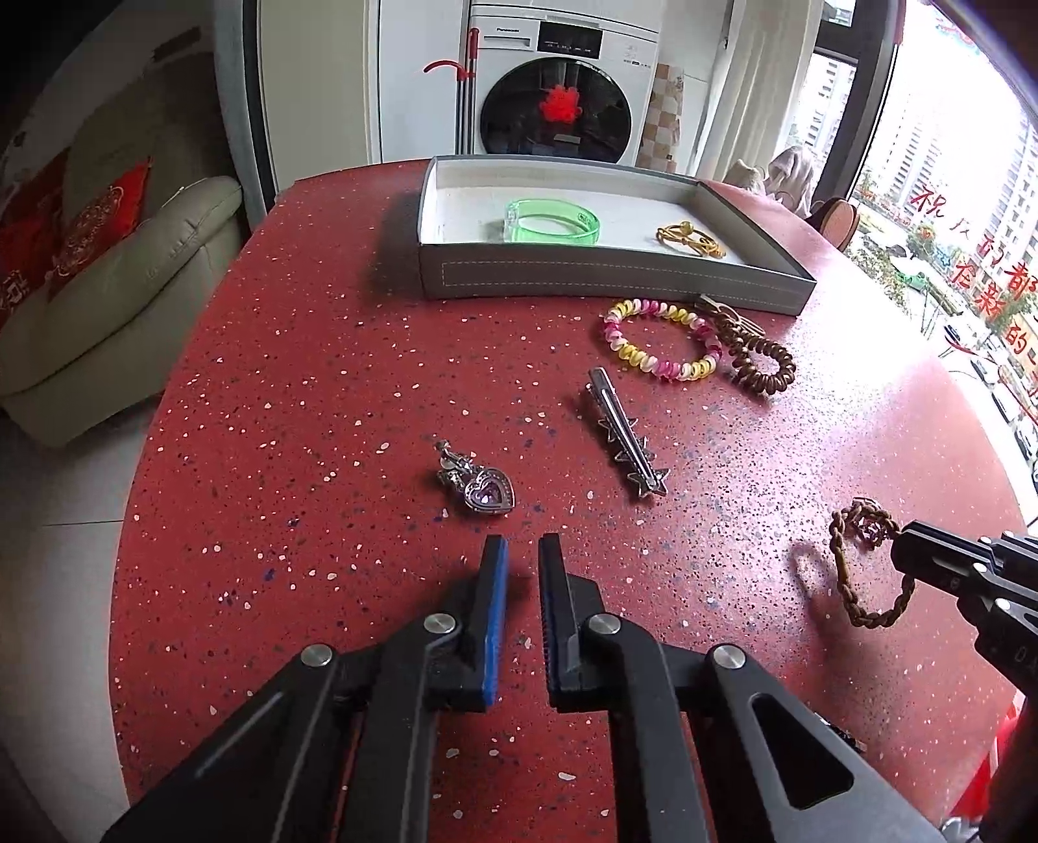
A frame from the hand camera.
range the silver star hair clip at pixel column 625, row 441 to the silver heart pendant at pixel column 486, row 489: 61 mm
nearer the camera, the grey tray at pixel column 610, row 277 or the silver star hair clip at pixel column 625, row 441: The silver star hair clip
length (the silver heart pendant at pixel column 486, row 489): 34 mm
